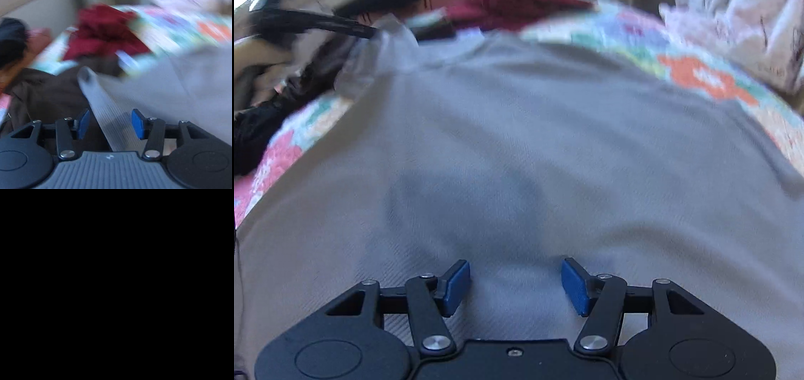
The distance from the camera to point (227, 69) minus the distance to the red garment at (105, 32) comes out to -4 in.
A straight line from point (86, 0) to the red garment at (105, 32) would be 27 in long.
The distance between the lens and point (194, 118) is 7 in.
